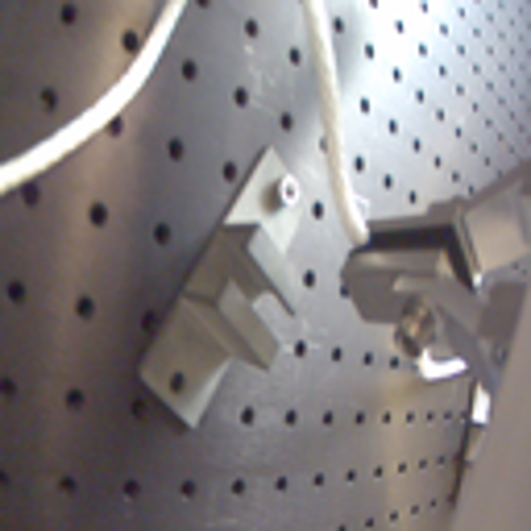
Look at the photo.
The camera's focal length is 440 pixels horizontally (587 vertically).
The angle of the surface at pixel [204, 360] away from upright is 89 deg.
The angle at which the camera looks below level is 54 deg.
